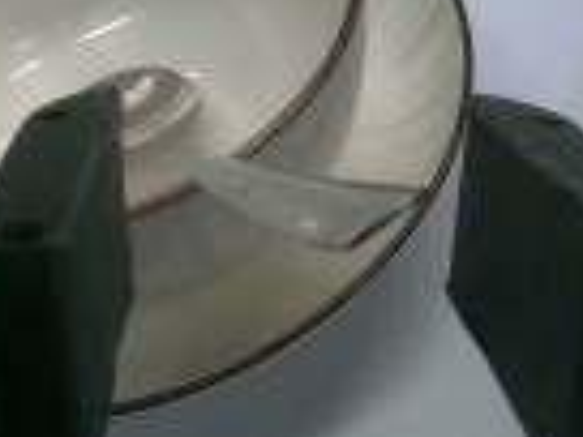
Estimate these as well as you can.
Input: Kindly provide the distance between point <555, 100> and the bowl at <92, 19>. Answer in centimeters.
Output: 11.9 cm
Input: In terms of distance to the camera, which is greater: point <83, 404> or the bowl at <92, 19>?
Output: the bowl at <92, 19>
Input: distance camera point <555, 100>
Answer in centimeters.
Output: 24.1 cm
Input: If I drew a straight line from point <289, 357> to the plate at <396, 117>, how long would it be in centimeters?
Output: 6.2 cm
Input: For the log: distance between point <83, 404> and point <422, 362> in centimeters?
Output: 13.0 cm
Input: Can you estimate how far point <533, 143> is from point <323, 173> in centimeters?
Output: 8.6 cm
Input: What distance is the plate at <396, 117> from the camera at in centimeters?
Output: 22.2 cm
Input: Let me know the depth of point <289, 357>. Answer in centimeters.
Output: 21.1 cm
